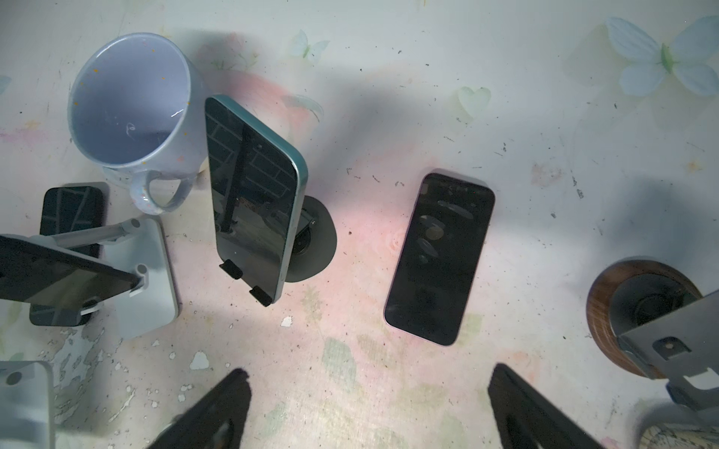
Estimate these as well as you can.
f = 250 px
how far from the phone seen at column 435, row 272 are the gripper tips right now -> 16 cm
